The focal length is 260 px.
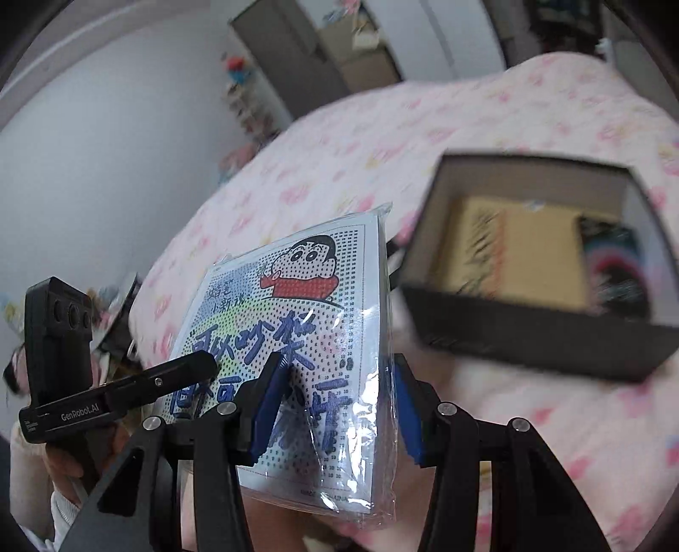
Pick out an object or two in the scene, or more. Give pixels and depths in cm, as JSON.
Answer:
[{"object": "black open box", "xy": [531, 263], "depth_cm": 24.2}]

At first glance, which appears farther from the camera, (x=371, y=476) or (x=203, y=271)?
(x=203, y=271)

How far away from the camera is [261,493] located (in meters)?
0.091

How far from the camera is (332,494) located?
3.06 inches

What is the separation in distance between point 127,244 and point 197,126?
1.237 m

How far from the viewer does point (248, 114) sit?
2.082 m

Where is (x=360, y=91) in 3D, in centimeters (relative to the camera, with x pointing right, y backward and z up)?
(20.3, -173.4, 167.0)

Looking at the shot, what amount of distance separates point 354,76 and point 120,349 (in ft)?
8.672

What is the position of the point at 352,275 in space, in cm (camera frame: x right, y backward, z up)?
(0.9, -13.6, 0.7)

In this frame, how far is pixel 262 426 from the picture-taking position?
0.075 m

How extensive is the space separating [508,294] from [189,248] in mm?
848

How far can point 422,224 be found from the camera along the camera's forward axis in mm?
252

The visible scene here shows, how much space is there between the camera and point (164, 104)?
1.483m

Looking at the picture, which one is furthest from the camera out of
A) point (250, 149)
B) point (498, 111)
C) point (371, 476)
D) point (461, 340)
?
point (250, 149)

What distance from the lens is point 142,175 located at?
1.545 m

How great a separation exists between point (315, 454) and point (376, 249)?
0.350ft

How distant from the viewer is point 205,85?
1731 mm

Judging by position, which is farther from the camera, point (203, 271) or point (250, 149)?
point (250, 149)
